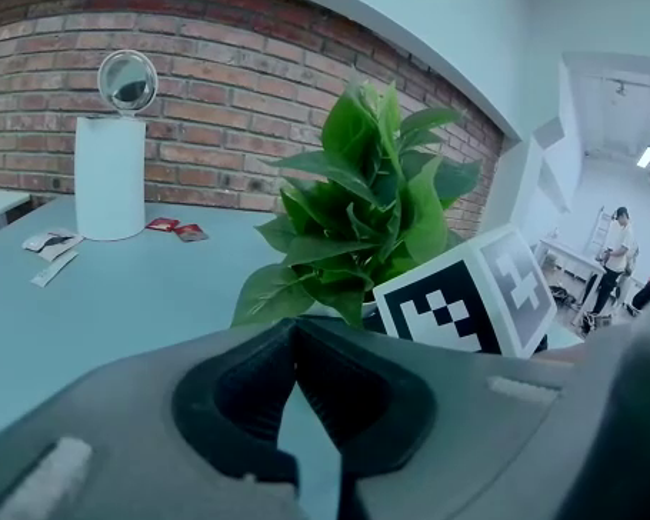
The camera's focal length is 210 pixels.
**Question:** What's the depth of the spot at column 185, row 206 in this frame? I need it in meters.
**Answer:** 0.492m

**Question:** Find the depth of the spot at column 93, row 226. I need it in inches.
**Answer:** 9.4in

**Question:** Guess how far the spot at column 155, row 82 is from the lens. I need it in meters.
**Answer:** 0.237m

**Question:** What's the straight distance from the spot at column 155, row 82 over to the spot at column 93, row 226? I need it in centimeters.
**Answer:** 29.6cm

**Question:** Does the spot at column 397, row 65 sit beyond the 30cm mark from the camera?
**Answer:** Yes

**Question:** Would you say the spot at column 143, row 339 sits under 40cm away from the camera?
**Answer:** Yes

